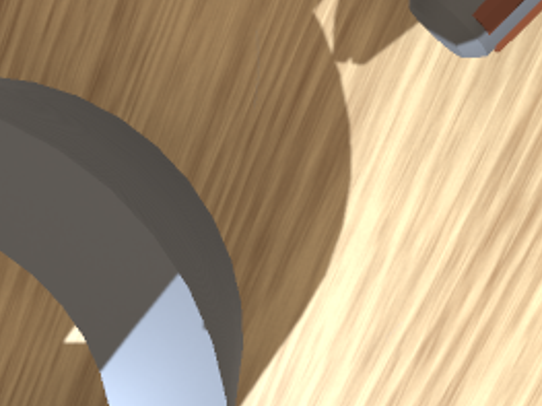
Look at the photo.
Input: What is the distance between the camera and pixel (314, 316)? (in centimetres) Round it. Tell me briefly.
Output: That's 18 centimeters.
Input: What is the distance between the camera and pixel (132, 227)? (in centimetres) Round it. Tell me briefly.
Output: That's 12 centimeters.
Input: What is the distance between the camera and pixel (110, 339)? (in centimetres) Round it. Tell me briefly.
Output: That's 13 centimeters.
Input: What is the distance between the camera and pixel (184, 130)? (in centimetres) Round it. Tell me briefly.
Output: That's 17 centimeters.
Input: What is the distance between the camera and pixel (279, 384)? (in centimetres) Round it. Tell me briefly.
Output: That's 18 centimeters.
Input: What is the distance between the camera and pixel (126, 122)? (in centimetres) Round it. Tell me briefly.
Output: That's 17 centimeters.
